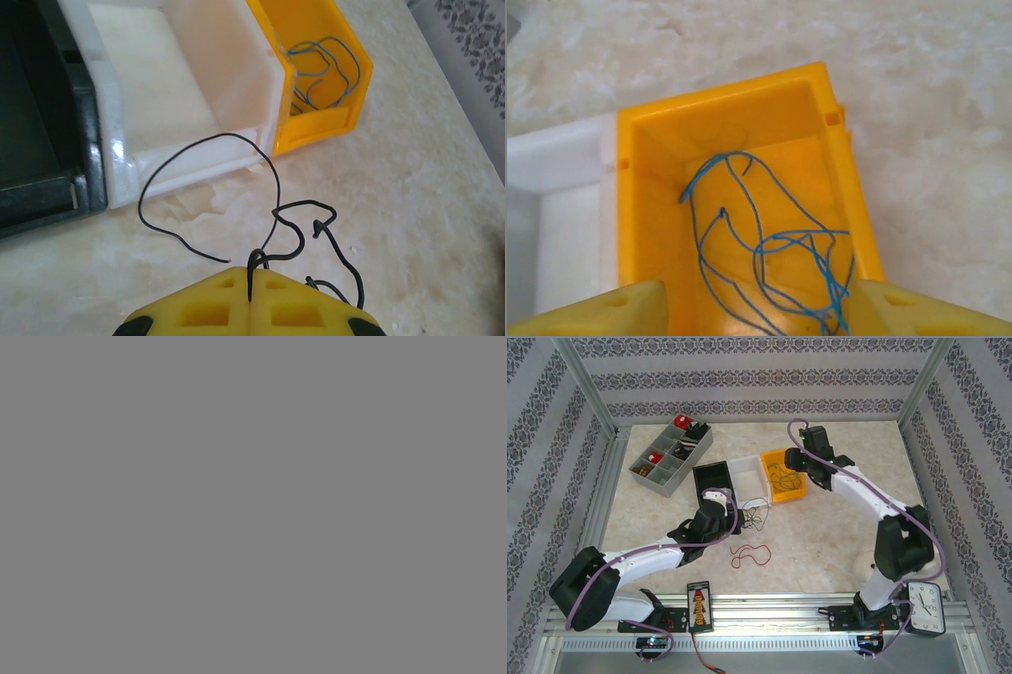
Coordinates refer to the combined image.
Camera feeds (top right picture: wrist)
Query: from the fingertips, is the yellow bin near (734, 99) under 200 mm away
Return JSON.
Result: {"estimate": true}
